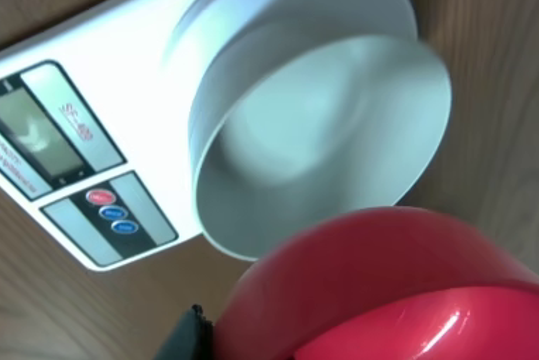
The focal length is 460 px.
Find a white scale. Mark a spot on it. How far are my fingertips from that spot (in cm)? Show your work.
Where the fingertips would meet: at (223, 337), depth ~ 9.5 cm
White scale: at (88, 116), depth ~ 21.0 cm
Forward = object depth - fingertip depth = 21.0 - 9.5 = 11.5 cm
Right of the fingertips ~ -6.3 cm
Down from the fingertips ~ -6.0 cm
Total distance = sqrt(forward**2 + right**2 + down**2) = sqrt(11.5**2 + (-6.3)**2 + (-6.0)**2) = 14.4 cm
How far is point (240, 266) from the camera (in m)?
0.369
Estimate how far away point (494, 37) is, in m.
0.302
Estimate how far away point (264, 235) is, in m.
0.229
